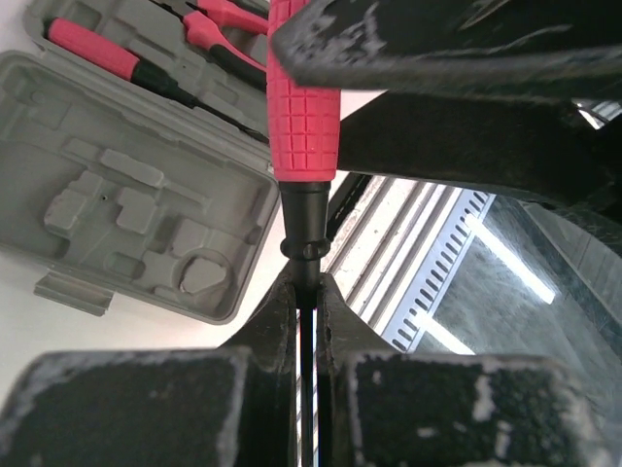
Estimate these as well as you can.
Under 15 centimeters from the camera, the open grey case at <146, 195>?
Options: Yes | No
No
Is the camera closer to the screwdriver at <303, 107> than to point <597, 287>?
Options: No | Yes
Yes
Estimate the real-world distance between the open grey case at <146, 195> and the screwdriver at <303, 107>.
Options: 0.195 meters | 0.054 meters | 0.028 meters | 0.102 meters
0.195 meters
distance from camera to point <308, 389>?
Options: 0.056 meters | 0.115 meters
0.115 meters
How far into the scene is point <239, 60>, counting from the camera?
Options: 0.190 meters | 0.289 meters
0.289 meters
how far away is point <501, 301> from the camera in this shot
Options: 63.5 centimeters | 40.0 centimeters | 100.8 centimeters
40.0 centimeters
